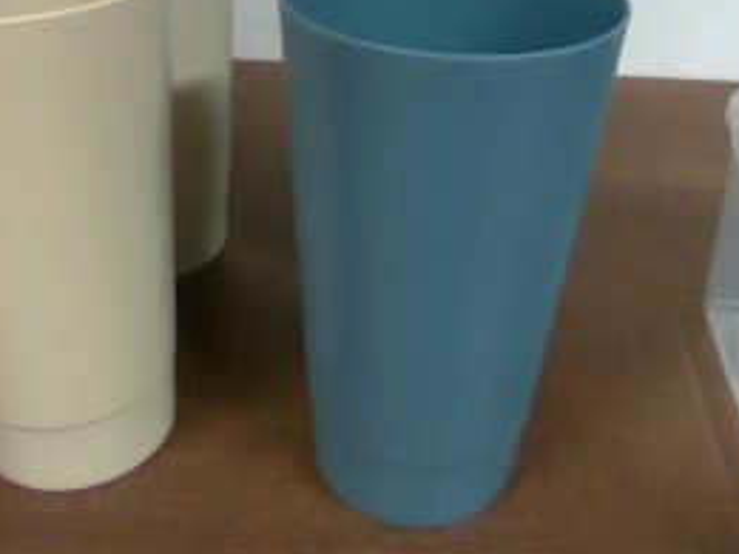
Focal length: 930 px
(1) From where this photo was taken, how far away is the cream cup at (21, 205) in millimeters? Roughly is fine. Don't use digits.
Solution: two hundred thirty-nine millimetres
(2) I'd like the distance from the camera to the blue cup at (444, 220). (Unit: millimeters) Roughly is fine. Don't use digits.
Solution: two hundred twenty-five millimetres
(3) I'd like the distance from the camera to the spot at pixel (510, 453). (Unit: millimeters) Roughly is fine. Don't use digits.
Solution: three hundred three millimetres
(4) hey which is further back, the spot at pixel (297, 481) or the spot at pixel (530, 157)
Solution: the spot at pixel (297, 481)
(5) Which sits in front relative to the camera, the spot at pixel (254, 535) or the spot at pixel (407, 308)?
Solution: the spot at pixel (407, 308)
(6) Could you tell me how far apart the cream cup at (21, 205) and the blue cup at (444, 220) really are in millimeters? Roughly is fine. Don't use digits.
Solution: one hundred ten millimetres
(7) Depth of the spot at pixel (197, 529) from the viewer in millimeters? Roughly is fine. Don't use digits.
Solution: three hundred one millimetres
